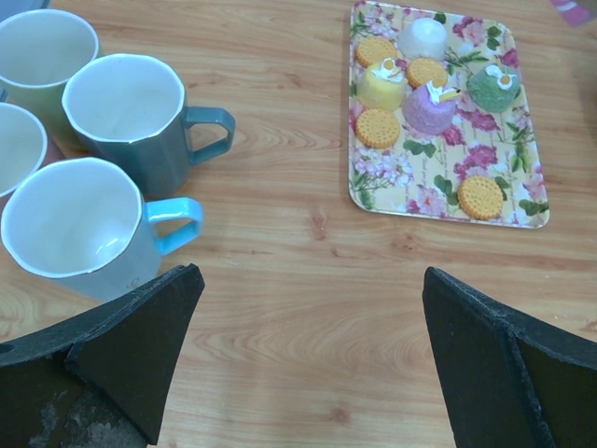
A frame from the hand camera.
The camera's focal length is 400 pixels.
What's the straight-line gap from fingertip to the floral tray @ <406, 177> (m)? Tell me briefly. The floral tray @ <406, 177> lies roughly 0.300 metres from the fingertips.
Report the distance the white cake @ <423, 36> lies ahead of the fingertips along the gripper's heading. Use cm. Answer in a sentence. The remaining forward travel before the fingers are even with the white cake @ <423, 36> is 39.2 centimetres.
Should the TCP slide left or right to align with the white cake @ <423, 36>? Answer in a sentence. To line up with the white cake @ <423, 36>, the gripper must shift right.
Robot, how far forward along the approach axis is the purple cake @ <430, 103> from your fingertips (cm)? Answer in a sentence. The forward offset of the purple cake @ <430, 103> from the gripper's fingertips along the tool axis is 29.2 centimetres.
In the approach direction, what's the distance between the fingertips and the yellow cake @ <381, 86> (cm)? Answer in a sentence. Along the tool axis, the yellow cake @ <381, 86> sits beyond the tool tip by 31.1 centimetres.
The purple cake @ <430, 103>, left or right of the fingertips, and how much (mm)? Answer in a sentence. The side offset from the fingertips to the purple cake @ <430, 103> works out to 128 millimetres to the right.
